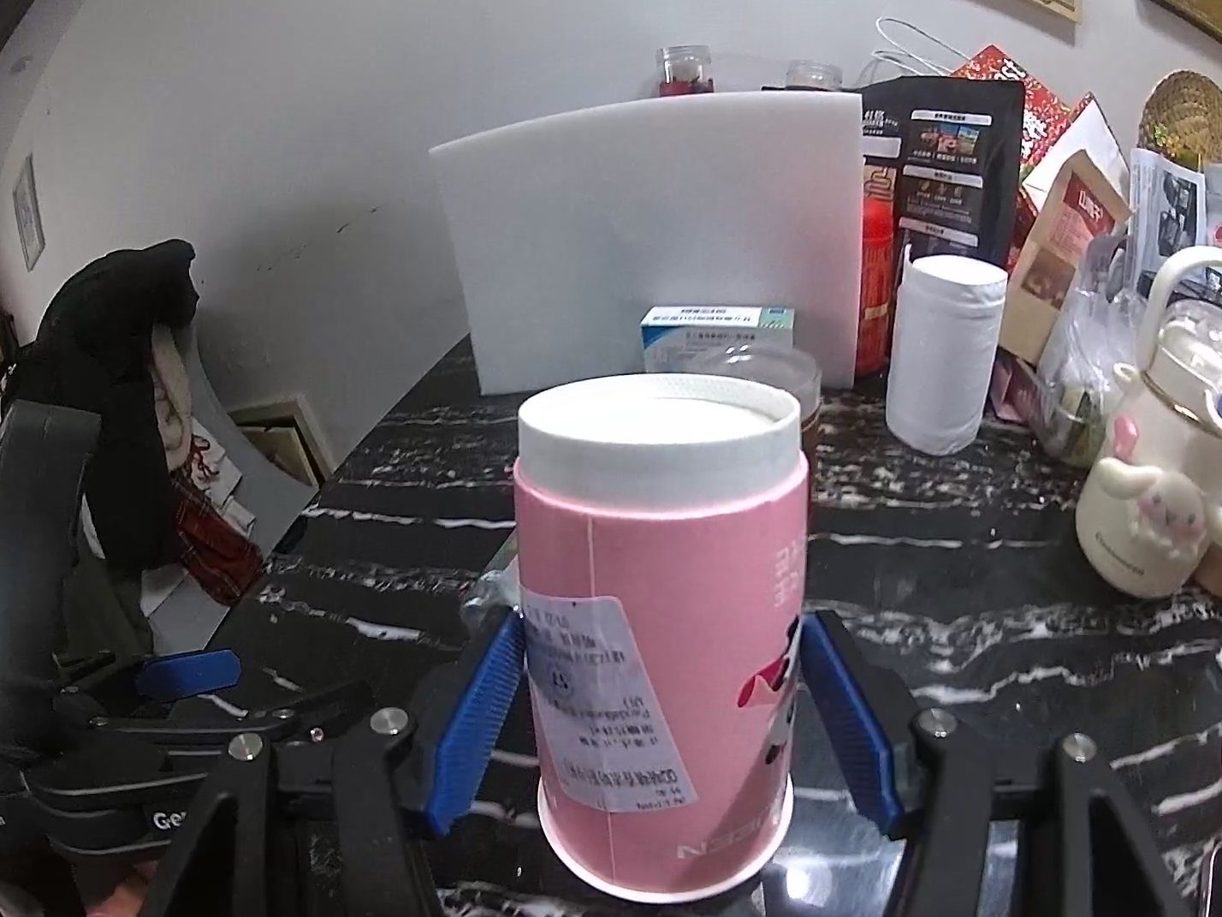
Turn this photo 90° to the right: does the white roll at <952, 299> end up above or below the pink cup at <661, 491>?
below
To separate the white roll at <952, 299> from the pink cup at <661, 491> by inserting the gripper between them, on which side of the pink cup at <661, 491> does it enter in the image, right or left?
right
